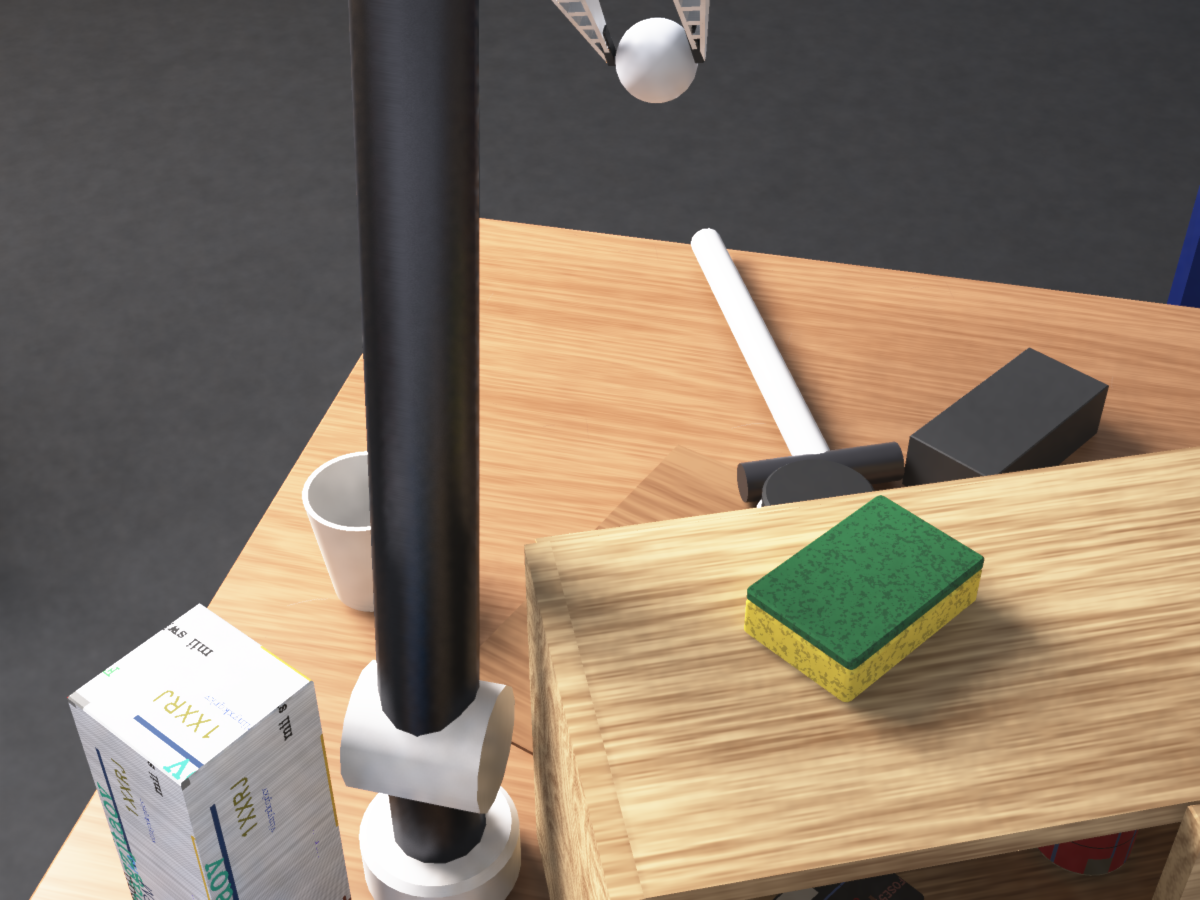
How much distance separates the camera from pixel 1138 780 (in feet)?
1.972

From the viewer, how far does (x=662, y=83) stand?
3.443 feet

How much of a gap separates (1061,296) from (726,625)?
2.266 ft

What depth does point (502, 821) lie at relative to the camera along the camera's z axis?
807mm

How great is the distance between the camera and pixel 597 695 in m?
0.635

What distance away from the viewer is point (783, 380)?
1.113 metres

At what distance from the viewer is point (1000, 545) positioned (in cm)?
70.4

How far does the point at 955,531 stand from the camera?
0.712 m

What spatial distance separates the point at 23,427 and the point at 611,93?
138.0cm

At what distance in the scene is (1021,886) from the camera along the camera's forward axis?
79.9cm

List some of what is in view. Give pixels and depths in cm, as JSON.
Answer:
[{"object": "box", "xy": [1009, 423], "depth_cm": 104.9}, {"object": "sponge", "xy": [862, 596], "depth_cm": 64.2}]

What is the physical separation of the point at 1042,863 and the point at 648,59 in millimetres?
567

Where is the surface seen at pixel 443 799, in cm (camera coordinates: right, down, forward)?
(-7.5, 16.6, 73.9)

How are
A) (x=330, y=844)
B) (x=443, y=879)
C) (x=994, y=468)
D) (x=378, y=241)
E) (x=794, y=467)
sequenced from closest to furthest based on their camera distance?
(x=378, y=241) → (x=330, y=844) → (x=443, y=879) → (x=794, y=467) → (x=994, y=468)

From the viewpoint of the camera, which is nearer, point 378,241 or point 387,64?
point 387,64

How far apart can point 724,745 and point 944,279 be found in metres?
0.737

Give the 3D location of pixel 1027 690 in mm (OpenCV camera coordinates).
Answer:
(175, 99, 637)

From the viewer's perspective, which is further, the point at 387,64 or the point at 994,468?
the point at 994,468
